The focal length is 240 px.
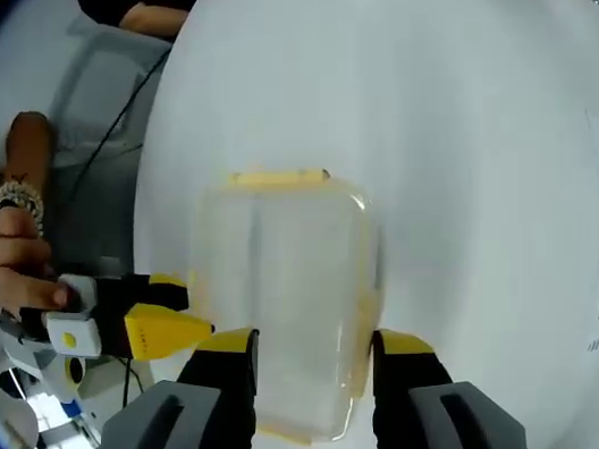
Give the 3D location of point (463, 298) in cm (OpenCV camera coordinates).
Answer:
(12.4, 5.7, 14.6)

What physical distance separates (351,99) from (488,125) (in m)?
0.12

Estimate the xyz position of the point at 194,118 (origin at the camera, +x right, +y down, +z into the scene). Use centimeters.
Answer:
(-12.6, -12.6, 24.7)

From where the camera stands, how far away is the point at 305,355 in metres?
0.18

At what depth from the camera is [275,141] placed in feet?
0.68

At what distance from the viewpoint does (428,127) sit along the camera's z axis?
159 millimetres

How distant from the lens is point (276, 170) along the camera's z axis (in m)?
0.20

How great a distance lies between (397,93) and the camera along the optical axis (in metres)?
0.17

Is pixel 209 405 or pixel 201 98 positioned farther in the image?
pixel 201 98

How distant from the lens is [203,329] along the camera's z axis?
11.1 centimetres

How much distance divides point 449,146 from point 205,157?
0.23 metres

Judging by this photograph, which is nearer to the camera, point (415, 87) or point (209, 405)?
point (209, 405)

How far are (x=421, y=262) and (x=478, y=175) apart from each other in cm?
8.2

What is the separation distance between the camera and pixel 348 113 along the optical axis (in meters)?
0.18

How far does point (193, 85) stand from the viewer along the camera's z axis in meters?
0.25

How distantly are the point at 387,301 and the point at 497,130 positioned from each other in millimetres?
168

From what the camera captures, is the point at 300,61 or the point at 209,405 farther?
the point at 300,61

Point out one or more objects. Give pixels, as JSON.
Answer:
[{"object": "yellow side strip", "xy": [367, 312]}, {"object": "container", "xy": [288, 303]}]
